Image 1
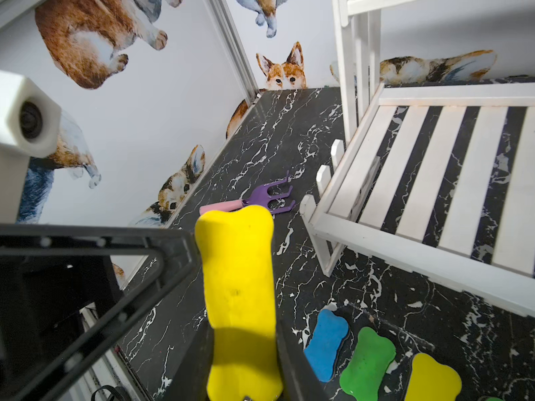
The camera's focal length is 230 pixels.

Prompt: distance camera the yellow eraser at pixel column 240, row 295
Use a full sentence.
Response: The yellow eraser at pixel column 240, row 295 lies at roughly 8.4 cm from the camera.

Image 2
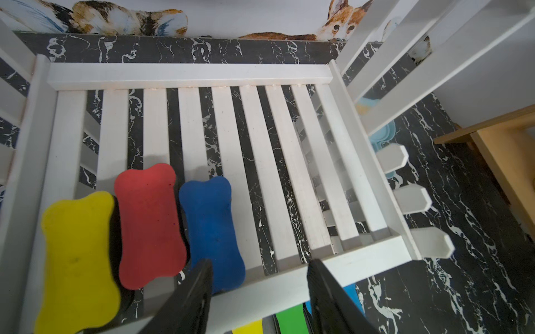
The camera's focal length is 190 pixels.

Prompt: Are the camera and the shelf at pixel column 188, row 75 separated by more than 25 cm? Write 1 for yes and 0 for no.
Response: 0

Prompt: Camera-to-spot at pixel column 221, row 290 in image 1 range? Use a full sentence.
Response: Looking through the camera, the spot at pixel column 221, row 290 in image 1 is about 8.4 cm away.

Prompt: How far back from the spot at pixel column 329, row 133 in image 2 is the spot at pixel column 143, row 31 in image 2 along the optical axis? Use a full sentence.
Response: Measured from the camera, the spot at pixel column 143, row 31 in image 2 sits behind the spot at pixel column 329, row 133 in image 2 by 16.9 cm.

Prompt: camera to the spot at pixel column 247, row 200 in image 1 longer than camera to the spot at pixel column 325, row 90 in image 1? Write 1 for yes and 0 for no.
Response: 0

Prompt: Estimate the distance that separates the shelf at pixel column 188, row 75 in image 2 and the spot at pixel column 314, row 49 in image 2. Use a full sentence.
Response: The direct distance between the shelf at pixel column 188, row 75 in image 2 and the spot at pixel column 314, row 49 in image 2 works out to 38.7 cm.

